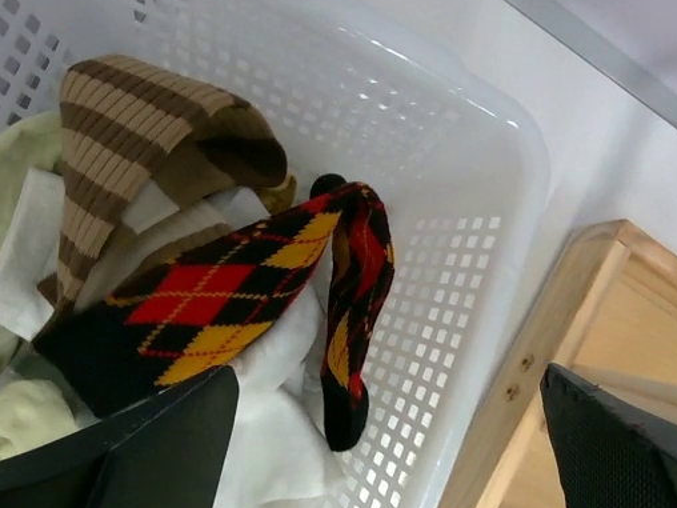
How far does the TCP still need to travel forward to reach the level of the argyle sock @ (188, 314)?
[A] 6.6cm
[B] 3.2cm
A

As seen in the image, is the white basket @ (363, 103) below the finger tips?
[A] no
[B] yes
A

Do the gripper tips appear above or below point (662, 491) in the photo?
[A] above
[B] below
A

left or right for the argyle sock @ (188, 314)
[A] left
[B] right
A

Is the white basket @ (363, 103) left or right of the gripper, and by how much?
left: 1.1cm

